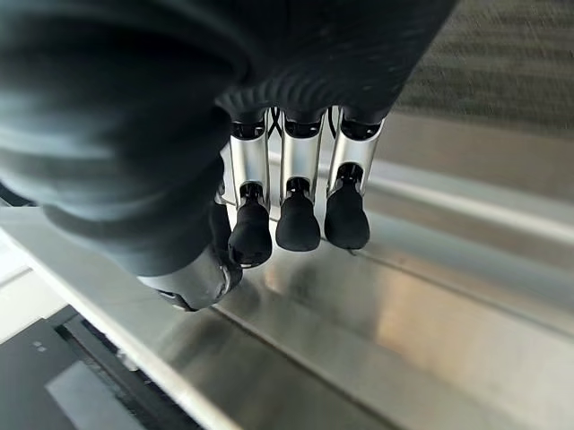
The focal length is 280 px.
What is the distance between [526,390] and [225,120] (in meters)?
0.126

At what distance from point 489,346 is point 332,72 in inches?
4.34

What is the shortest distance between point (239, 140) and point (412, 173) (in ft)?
0.334

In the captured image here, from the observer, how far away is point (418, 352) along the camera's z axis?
10.6 centimetres

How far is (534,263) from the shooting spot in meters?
0.120

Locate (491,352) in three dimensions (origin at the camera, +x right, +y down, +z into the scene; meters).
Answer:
(0.079, 0.044, 0.103)

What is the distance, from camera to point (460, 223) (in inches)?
5.42

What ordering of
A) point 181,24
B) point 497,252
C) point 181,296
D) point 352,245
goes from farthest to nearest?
point 497,252 > point 352,245 > point 181,296 > point 181,24

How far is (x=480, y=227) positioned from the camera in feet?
0.441

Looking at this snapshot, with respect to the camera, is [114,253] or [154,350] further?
[154,350]

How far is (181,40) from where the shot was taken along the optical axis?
3.8 cm

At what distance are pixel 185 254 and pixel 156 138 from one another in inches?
1.24

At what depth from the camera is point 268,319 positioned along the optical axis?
0.123 m

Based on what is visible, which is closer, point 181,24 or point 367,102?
point 181,24

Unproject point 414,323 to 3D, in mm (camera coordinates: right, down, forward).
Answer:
(56, 37, 113)

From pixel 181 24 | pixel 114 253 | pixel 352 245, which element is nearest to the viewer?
pixel 181 24

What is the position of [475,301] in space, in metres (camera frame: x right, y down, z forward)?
(0.082, 0.028, 0.115)

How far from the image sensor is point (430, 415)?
95mm

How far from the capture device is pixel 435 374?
101 mm

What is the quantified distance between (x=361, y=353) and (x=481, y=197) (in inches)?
3.88

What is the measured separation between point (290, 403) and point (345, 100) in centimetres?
8.9

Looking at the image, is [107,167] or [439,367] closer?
[107,167]

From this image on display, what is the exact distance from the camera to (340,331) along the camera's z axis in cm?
11.6
